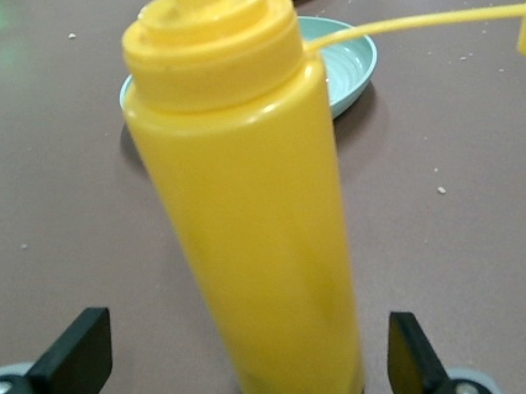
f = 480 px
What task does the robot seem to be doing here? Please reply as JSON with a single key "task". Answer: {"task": "reaching for or handling a yellow squeeze bottle"}
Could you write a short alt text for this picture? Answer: A yellow squeeze bottle stands between two dark gripper fingers, with a light blue dish behind it on a grey-brown surface.
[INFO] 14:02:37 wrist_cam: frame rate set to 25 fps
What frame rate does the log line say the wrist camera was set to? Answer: 25 fps
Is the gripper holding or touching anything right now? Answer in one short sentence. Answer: There is an object between the open fingers, but neither finger visibly touches it.
Am I, at my fingertips, closer than 4.2 centimetres to the yellow bottle at [252, 220]? Answer: No.
